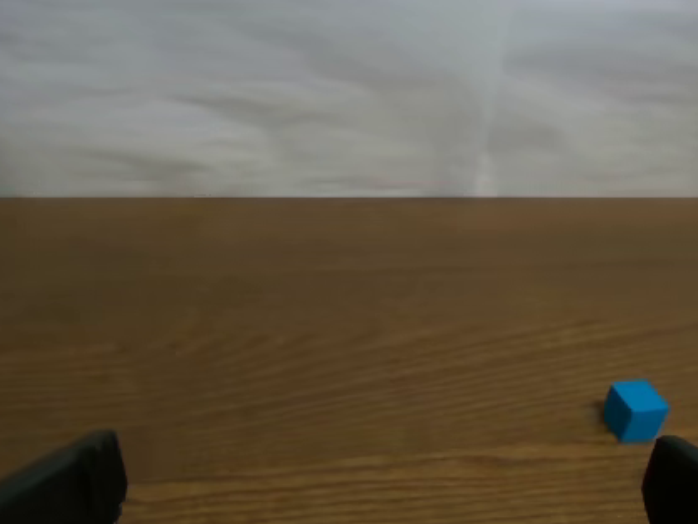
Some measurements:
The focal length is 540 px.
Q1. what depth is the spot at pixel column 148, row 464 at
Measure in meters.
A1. About 0.314 m

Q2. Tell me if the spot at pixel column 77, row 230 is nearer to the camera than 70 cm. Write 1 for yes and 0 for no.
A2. 1

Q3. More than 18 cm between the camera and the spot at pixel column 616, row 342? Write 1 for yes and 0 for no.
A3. 1

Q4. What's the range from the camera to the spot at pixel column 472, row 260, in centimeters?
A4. About 54.3 cm

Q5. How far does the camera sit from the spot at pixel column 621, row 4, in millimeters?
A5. About 587 mm

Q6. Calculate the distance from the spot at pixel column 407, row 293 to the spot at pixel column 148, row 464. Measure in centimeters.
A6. About 25.3 cm

